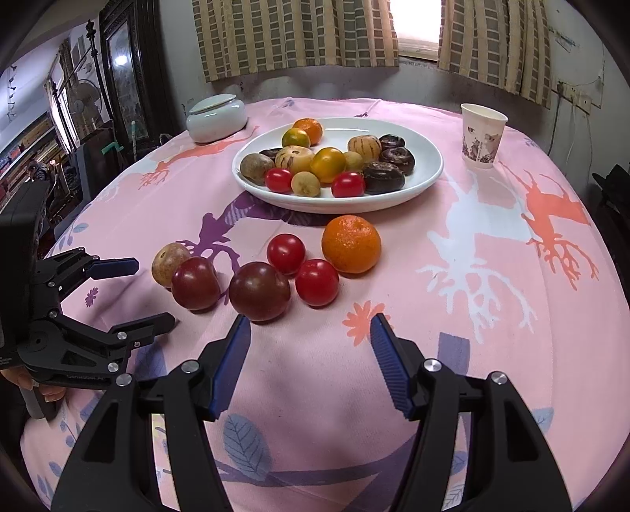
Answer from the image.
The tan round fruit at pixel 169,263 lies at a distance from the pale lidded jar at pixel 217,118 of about 370 mm.
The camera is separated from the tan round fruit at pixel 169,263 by 171 mm.
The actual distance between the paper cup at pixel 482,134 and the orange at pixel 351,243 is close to 260 mm.
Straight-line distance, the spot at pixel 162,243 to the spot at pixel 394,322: 244 mm.
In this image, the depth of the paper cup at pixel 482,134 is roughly 230 mm.
